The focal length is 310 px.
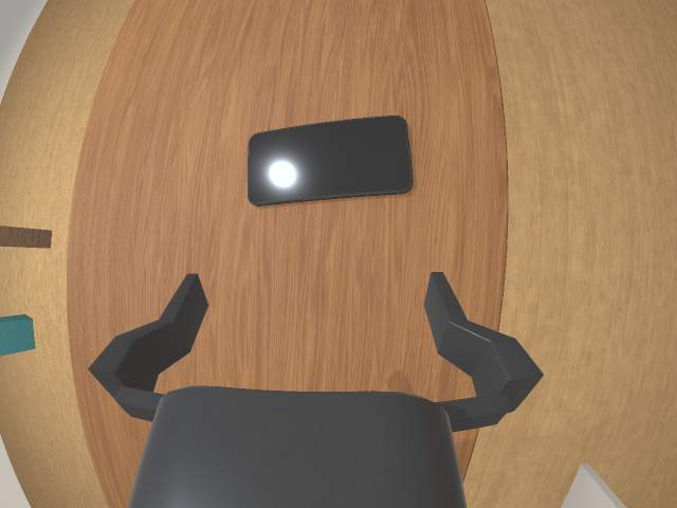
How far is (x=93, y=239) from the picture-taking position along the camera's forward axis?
1.075 ft

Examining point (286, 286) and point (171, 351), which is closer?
point (171, 351)

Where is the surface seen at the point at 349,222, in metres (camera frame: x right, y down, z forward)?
(0.010, -0.027, 0.269)

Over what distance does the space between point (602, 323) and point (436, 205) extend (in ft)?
4.001

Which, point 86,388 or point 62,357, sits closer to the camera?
point 86,388

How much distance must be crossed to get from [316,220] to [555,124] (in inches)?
48.42

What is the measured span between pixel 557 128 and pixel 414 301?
1.206m

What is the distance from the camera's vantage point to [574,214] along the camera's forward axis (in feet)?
3.133

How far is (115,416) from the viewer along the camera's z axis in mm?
320

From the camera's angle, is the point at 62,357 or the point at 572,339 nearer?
the point at 572,339

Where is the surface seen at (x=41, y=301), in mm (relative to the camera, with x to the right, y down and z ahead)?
(-2062, 327, 1465)

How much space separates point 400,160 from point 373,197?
3.9 centimetres

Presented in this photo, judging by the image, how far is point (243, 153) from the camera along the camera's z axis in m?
0.289

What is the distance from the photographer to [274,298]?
280 millimetres

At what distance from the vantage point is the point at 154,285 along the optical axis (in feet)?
1.001

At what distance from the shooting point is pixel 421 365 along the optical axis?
25.5 centimetres

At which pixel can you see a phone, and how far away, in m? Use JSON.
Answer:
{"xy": [330, 161], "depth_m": 0.265}

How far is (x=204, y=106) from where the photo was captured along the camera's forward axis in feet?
0.983
